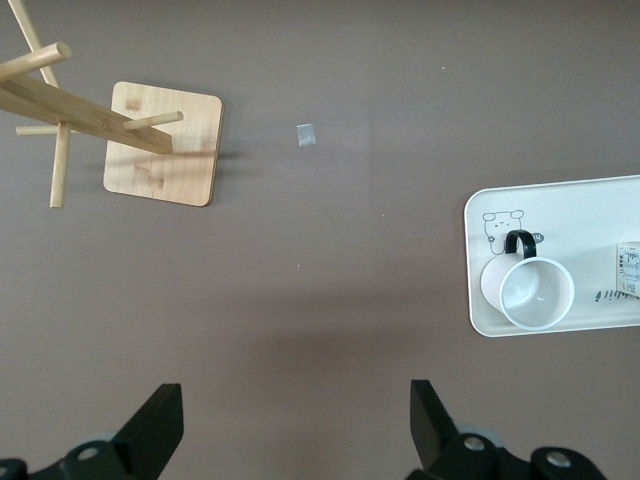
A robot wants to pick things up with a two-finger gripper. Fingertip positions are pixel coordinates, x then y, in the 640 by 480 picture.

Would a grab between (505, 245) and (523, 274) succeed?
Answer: Yes

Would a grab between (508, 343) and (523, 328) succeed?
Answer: No

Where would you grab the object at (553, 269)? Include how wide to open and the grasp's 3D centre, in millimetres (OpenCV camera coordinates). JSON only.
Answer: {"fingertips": [[537, 278], [560, 252]], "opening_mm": 47, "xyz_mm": [311, 29, 529]}

